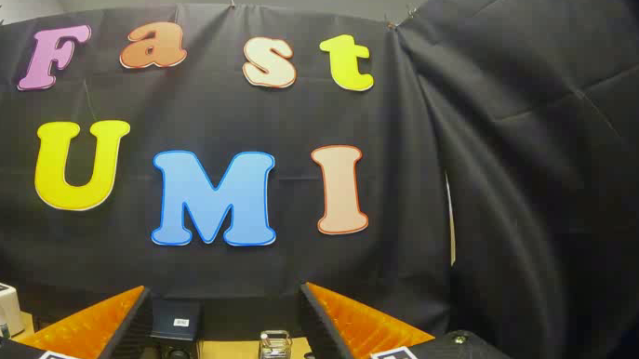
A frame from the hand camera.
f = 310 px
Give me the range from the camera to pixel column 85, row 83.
68.3 cm
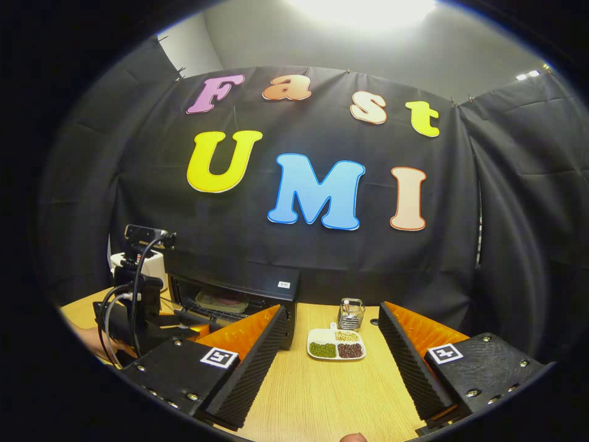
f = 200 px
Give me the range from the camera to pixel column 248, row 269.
56.7 cm
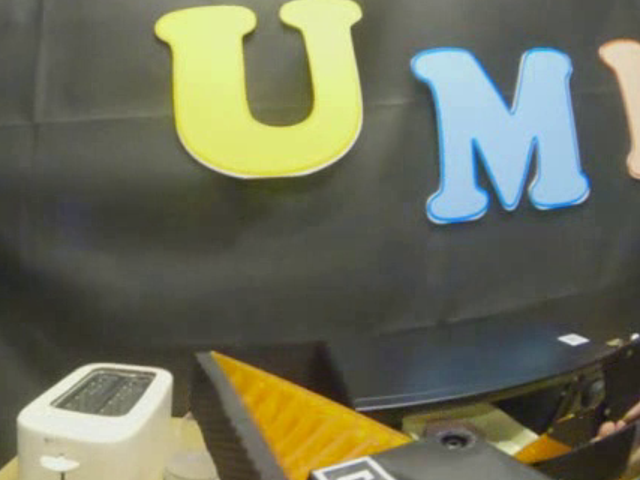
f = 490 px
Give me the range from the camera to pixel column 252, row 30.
77.3 cm
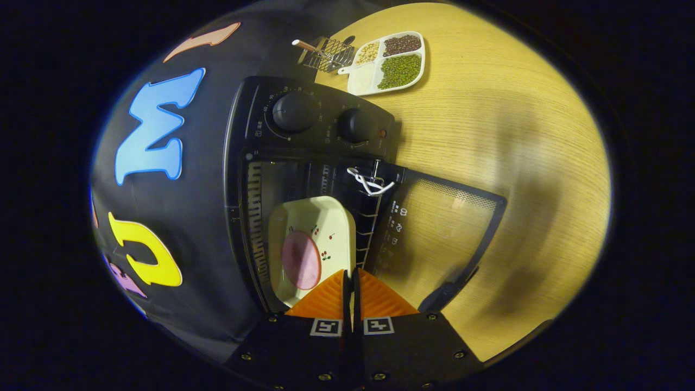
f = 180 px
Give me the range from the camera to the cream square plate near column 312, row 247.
17.4 cm
